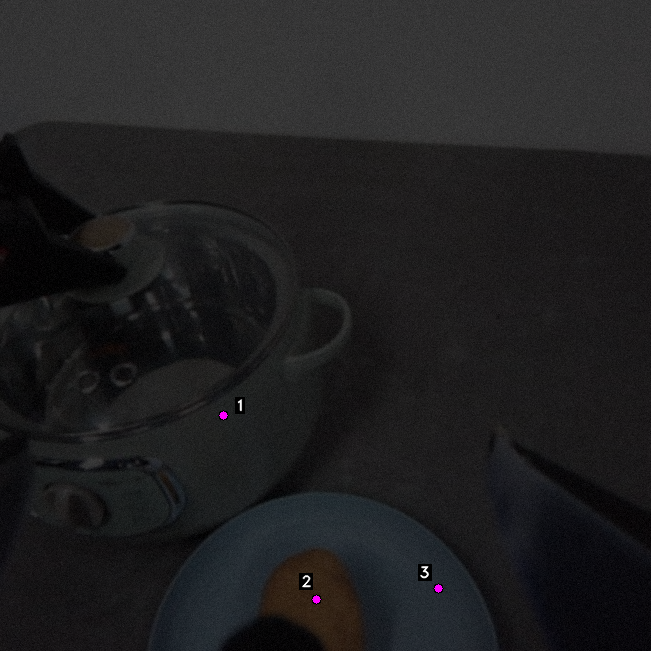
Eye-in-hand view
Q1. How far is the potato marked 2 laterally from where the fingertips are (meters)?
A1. 0.030 m right

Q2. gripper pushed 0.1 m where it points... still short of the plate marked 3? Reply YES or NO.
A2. YES

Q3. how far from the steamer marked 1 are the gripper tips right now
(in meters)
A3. 0.255 m

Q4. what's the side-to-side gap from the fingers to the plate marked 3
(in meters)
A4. 0.109 m right

